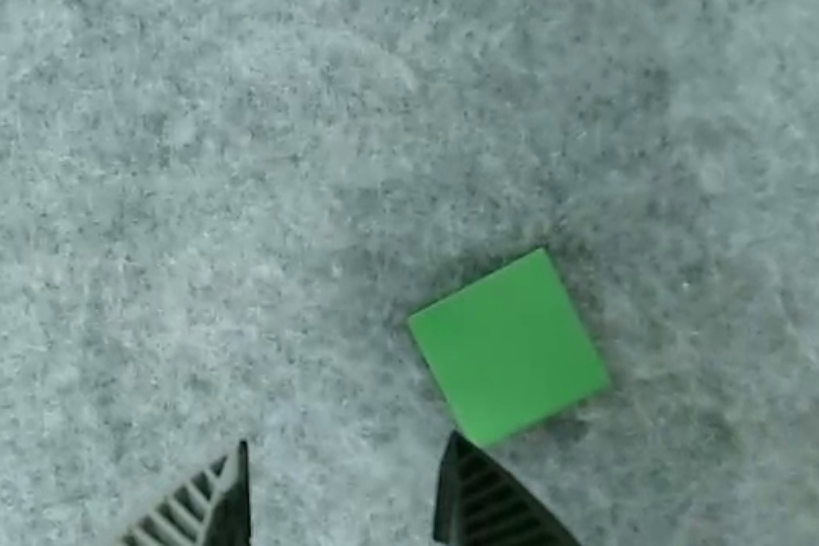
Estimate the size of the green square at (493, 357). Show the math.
Real span ≈ 3.5 cm
Opposite edges: (440, 385), (576, 316)
Span in pixels = √((576 − 440)² + (385 − 316)²) = 153 px
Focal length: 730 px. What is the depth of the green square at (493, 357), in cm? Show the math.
Distance = focal length × real span ÷ span in pixels = 730 × 3.5 ÷ 153 = 16.7 cm
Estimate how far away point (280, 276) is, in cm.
18.1
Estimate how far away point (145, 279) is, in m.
0.182
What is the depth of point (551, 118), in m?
0.177
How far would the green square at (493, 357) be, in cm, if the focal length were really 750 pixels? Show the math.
Distance = focal length × real span ÷ span in pixels = 750 × 3.5 ÷ 153 = 17.2 cm
